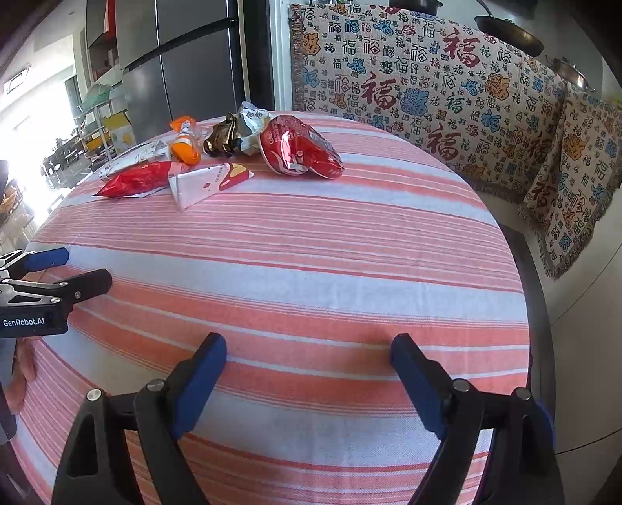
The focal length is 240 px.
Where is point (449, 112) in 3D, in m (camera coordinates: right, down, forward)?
(0.457, -0.472, 0.602)

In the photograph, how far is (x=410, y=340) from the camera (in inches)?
4.07

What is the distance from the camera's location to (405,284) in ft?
0.489

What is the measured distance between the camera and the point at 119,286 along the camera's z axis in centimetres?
14.2

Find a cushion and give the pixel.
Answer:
[579,174]

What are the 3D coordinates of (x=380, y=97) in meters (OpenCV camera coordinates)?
(0.232, -0.523, 0.666)

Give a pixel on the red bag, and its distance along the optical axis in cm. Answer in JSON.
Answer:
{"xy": [135, 182], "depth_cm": 21.4}

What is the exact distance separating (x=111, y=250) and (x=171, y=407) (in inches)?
7.32

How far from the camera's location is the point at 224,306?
13.6cm

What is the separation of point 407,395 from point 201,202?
225 mm

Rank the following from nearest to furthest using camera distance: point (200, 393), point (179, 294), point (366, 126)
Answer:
1. point (200, 393)
2. point (179, 294)
3. point (366, 126)

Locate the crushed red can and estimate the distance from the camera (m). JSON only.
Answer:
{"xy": [300, 150], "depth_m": 0.205}

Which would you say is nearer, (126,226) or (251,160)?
(126,226)

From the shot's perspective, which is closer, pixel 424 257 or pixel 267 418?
pixel 267 418

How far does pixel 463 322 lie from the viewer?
0.128m

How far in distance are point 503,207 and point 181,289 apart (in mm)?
1076

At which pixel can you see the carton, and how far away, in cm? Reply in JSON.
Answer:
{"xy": [206, 182], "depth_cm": 20.3}

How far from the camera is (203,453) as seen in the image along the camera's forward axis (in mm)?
76

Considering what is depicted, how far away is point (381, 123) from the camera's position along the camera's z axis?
2.410ft

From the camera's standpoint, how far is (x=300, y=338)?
0.405 feet

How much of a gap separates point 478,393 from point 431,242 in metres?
0.137
